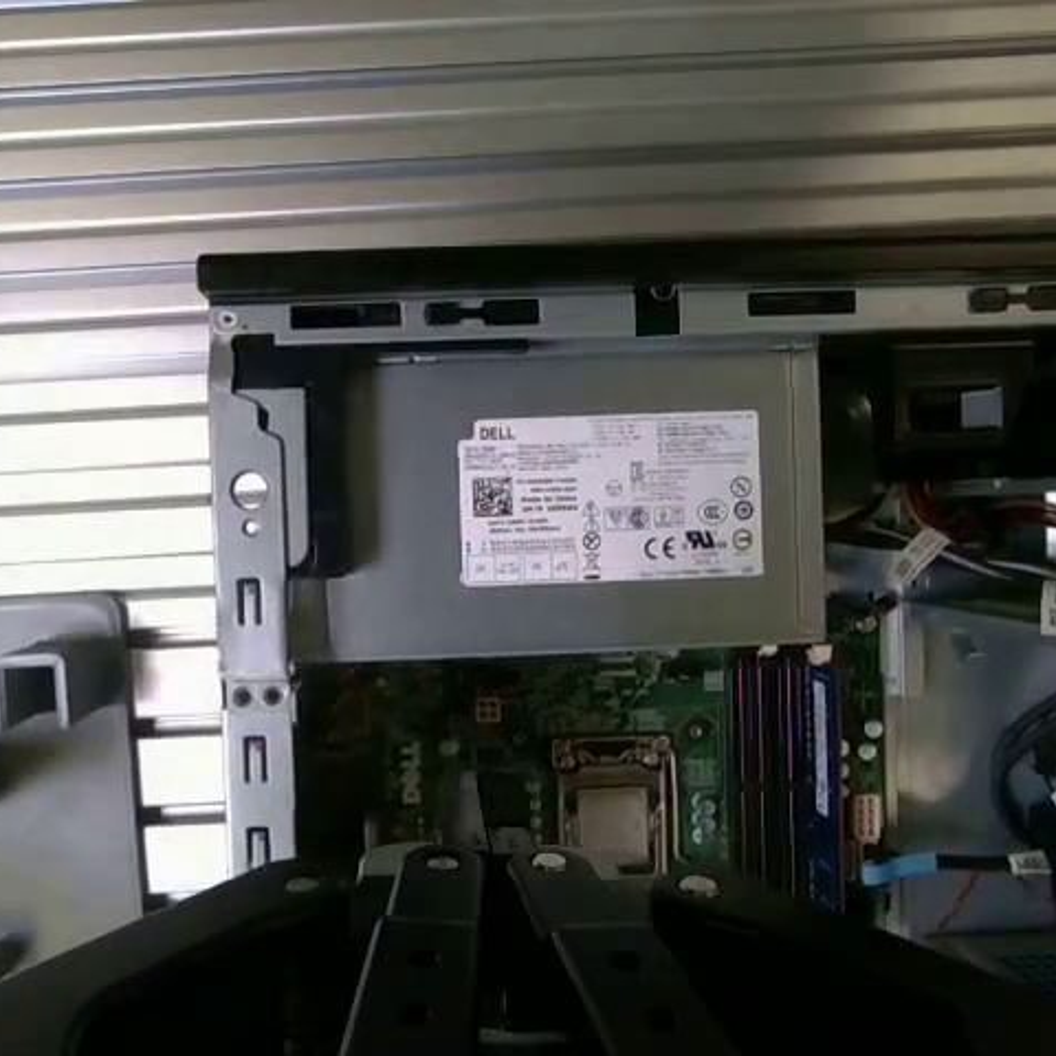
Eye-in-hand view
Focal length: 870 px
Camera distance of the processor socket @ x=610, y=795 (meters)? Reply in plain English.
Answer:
In this image, the depth of the processor socket @ x=610, y=795 is roughly 0.364 m.
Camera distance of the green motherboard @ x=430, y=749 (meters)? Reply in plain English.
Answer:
In this image, the depth of the green motherboard @ x=430, y=749 is roughly 0.367 m.
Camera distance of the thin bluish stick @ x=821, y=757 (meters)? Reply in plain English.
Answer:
In this image, the depth of the thin bluish stick @ x=821, y=757 is roughly 0.347 m.
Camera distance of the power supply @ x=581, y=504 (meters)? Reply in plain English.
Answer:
In this image, the depth of the power supply @ x=581, y=504 is roughly 0.223 m.
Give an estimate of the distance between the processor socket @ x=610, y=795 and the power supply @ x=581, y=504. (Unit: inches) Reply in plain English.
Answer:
A string stretched from the processor socket @ x=610, y=795 to the power supply @ x=581, y=504 would measure 7.4 in.
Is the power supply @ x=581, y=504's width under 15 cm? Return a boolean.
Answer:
true
